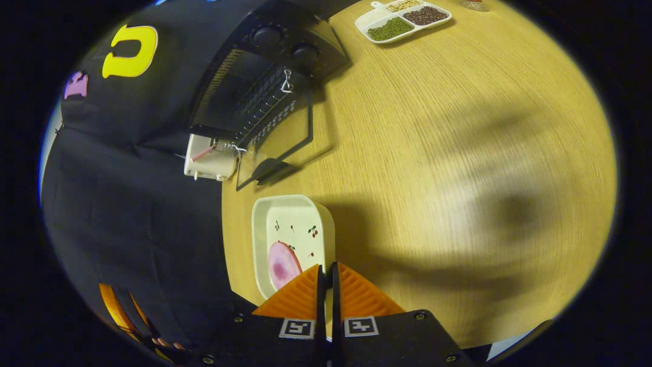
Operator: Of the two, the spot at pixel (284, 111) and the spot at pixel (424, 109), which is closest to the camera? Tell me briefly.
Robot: Pretty sure it's the spot at pixel (424, 109).
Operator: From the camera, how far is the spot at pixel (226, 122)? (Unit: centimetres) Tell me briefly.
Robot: Somewhere near 39.7 centimetres.
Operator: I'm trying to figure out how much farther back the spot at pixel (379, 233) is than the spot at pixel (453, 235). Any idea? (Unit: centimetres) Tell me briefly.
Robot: Just about 5.7 centimetres.
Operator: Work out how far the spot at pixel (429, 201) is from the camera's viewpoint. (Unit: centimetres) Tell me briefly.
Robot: 16.2 centimetres or so.
